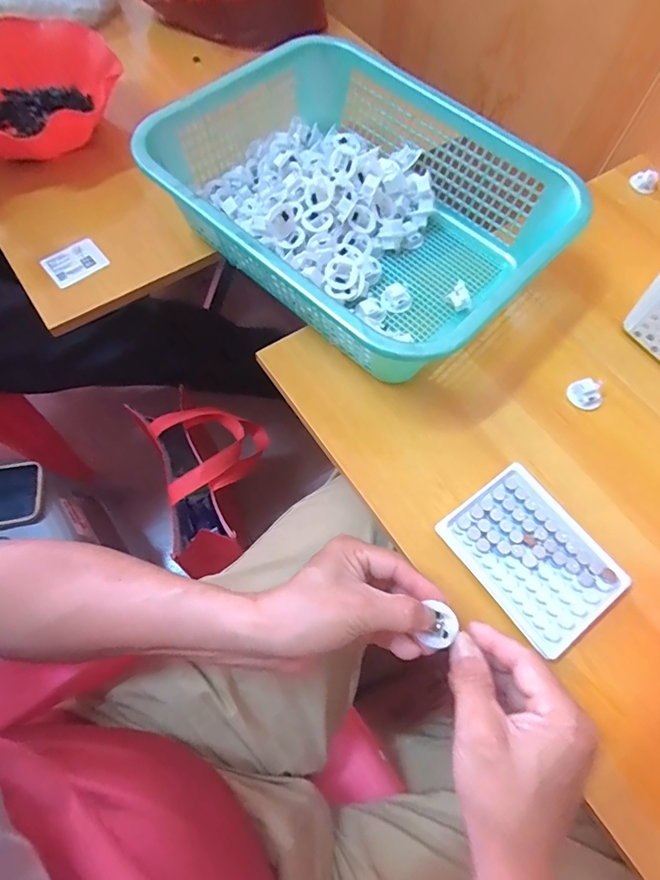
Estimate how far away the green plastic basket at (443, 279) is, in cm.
49.6
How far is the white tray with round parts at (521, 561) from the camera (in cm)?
39.2
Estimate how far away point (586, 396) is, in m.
0.46
